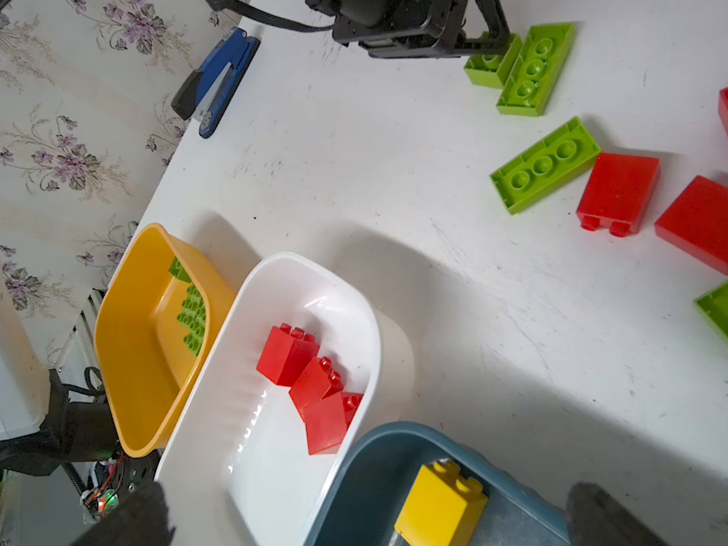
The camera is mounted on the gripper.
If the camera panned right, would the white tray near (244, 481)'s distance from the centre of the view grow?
yes

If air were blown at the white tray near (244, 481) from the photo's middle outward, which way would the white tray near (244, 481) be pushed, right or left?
left

